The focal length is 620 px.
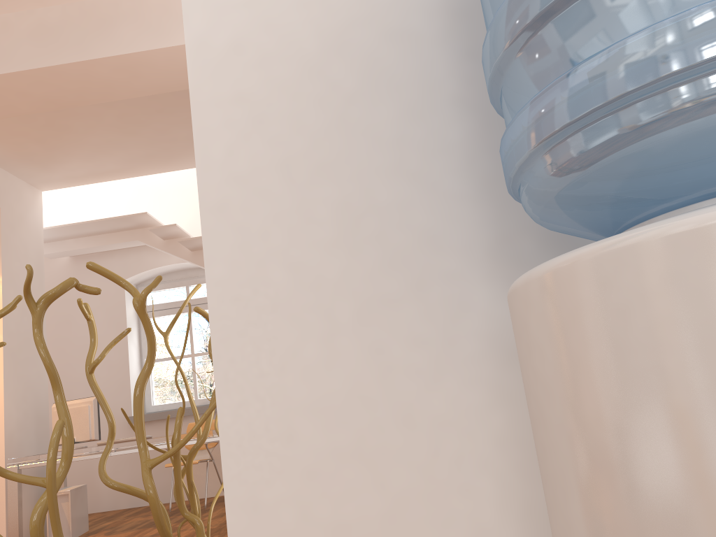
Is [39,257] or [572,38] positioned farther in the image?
[39,257]

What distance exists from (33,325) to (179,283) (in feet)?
23.3

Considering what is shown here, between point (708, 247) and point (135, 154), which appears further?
point (135, 154)

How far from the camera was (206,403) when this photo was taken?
24.5 ft

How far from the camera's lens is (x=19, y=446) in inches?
216

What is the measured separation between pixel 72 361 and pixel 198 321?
2.36m

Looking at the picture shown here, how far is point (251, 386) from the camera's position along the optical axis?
786 millimetres

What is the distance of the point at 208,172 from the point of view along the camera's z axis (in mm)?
848

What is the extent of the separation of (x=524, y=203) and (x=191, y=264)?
24.2ft

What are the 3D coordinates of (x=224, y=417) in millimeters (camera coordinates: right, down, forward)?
(-167, 187, 780)

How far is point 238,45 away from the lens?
0.88 metres

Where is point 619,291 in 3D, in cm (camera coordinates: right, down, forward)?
(17, 2, 40)

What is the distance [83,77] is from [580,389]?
409 cm

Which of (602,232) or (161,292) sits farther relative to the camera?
(161,292)

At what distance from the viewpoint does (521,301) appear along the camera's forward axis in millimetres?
503

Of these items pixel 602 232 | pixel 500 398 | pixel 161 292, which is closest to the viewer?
pixel 602 232

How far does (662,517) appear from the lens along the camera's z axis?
378 millimetres

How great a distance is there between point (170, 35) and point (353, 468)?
138 inches

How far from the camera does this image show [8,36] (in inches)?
147

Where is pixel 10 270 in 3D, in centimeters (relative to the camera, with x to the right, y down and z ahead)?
(-321, 2, 572)

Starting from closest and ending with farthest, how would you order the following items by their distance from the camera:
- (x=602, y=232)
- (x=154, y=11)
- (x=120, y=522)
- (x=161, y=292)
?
(x=602, y=232), (x=154, y=11), (x=120, y=522), (x=161, y=292)

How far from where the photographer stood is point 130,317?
753 centimetres

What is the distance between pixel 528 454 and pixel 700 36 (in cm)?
51
